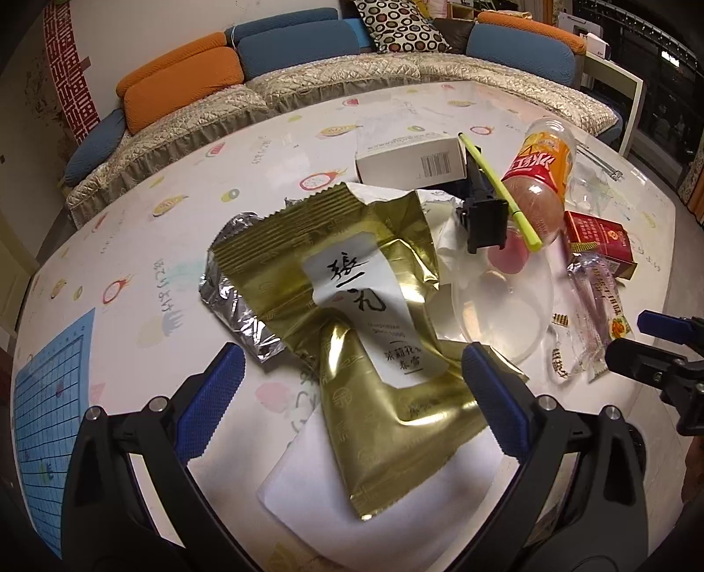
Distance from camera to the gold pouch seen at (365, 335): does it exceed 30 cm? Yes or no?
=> no
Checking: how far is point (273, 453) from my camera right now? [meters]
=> Looks like 0.133 m.
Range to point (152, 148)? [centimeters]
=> Approximately 74.9 cm.
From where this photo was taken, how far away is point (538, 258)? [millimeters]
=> Its depth is about 202 mm.
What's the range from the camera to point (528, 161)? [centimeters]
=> Estimated at 18.6 cm.
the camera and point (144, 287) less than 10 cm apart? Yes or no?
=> no
